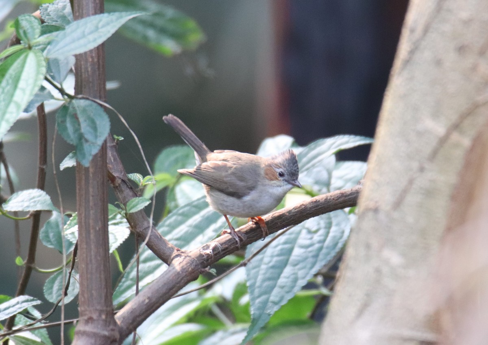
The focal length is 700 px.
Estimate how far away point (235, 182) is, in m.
0.674
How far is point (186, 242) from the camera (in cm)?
50.0
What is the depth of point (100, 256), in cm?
38.2
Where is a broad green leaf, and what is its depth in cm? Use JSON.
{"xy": [180, 235], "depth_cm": 50.3}
